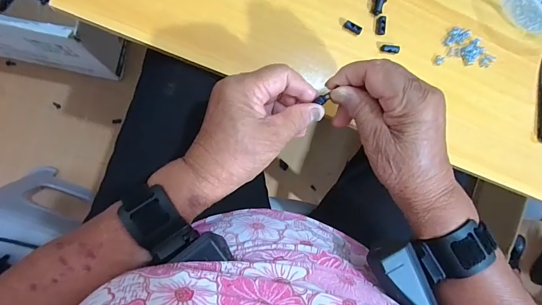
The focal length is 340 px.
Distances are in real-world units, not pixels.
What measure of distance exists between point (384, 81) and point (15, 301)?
294 mm

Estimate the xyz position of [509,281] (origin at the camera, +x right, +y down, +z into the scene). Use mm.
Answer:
(188, 102, 263)

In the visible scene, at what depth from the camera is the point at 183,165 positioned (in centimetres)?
26.5

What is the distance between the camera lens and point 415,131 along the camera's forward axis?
0.798 feet

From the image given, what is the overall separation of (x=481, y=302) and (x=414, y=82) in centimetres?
17.5

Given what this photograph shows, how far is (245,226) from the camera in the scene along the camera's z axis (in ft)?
1.026

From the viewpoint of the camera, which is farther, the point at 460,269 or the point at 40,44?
the point at 40,44

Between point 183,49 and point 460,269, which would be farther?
point 183,49

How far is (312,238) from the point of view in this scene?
0.309 m

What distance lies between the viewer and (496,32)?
39.1 centimetres

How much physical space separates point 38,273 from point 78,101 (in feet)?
2.172

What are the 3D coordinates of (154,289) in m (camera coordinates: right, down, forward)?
(-0.068, 0.080, 0.195)

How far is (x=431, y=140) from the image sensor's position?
24.7cm

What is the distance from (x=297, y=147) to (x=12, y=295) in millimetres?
689

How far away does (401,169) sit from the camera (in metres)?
0.256

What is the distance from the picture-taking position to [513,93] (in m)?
0.397

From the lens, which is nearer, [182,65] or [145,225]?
[145,225]

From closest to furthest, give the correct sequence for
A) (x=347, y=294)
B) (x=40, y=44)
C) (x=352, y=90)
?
(x=347, y=294) < (x=352, y=90) < (x=40, y=44)

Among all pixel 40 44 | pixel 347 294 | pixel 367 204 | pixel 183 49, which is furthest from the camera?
pixel 40 44

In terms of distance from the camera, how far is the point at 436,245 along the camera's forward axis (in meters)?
0.265

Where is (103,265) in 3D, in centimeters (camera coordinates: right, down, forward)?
(-11.9, 8.0, 23.9)

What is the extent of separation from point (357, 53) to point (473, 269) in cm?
23.2

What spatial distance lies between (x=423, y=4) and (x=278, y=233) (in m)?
0.292
